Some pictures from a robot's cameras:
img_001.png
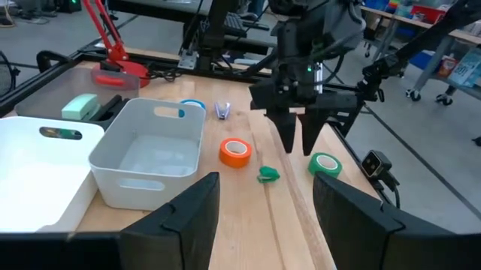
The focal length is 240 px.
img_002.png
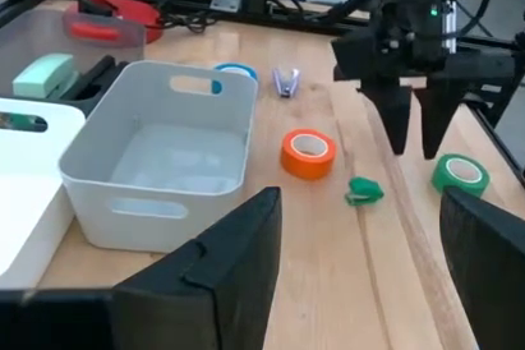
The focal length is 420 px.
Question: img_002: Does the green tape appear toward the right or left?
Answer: right

